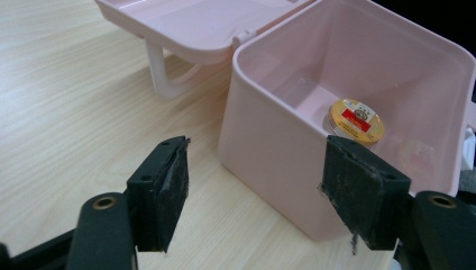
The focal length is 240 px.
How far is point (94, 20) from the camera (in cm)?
35.4
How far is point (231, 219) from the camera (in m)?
0.23
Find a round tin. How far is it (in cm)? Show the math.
Pixel: (356, 123)
Endpoints: (328, 111), (384, 131)
Span in the image = √((384 - 328)² + (131 - 111)²) = 59 px
Real span ≈ 7.2 cm
Distance = focal length · real span / span in the image = 240 · 7.2 / 59 = 29.3 cm
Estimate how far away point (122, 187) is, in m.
0.23
